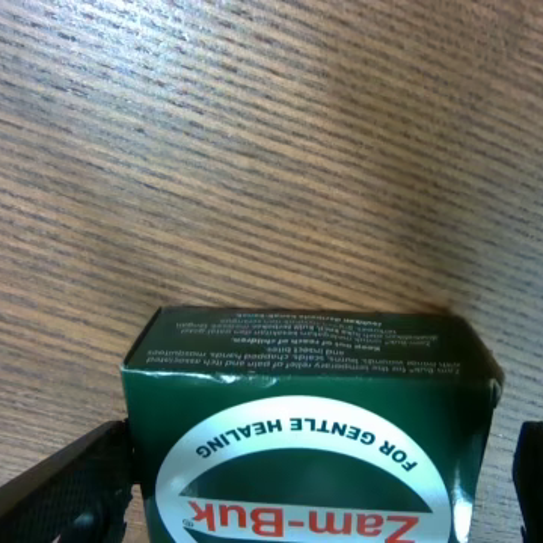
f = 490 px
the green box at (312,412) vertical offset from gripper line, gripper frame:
Up by 15 mm
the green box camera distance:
82 mm
